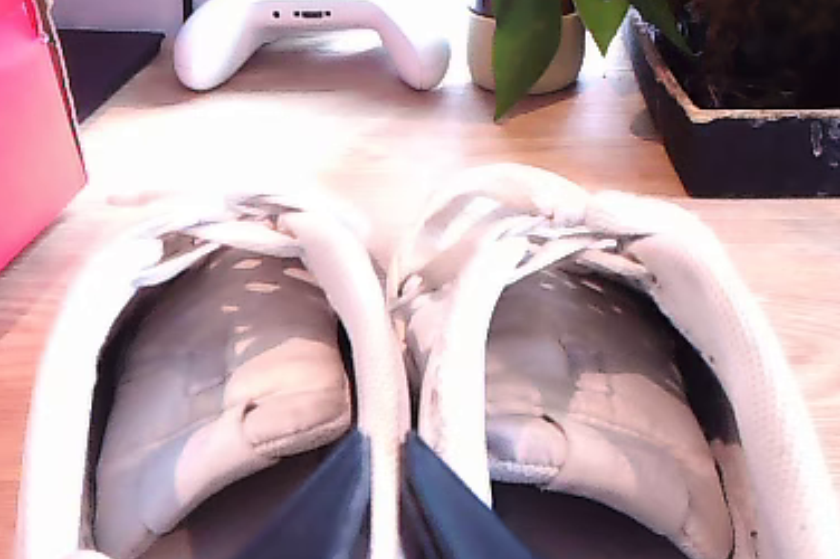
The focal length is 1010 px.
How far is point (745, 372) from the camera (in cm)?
21.6
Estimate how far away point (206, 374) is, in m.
0.24
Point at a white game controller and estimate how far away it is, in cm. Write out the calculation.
Position in the image: (271, 7)
Edge pixels: (183, 25), (436, 22)
Apparent size = √((436 − 183)² + (25 − 22)²) = 253 px
Actual size ≈ 14.1 cm
Depth = focal length × actual size / apparent size = 1010 × 14.1 / 253 = 56.3 cm
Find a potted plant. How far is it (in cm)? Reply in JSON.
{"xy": [787, 74], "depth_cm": 48.4}
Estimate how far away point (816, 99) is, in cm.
48.3
